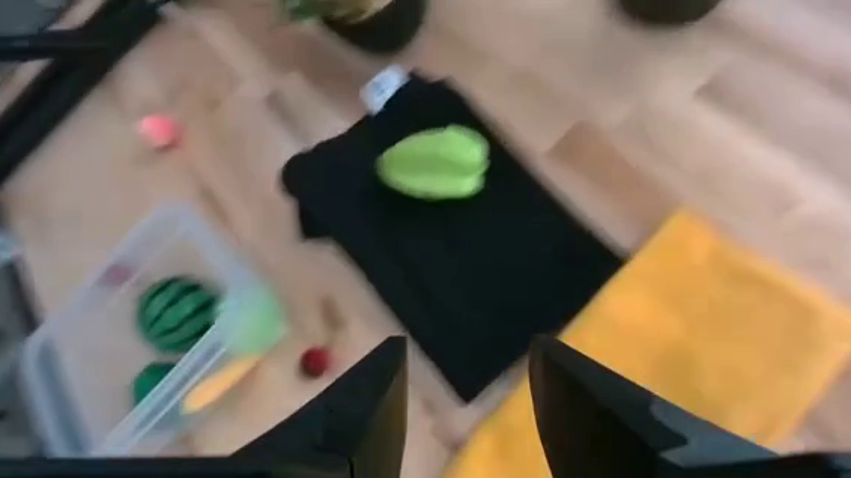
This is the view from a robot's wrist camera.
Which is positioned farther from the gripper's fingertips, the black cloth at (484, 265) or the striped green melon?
the striped green melon
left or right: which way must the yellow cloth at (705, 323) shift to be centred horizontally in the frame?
left
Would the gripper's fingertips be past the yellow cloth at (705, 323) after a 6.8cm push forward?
nope
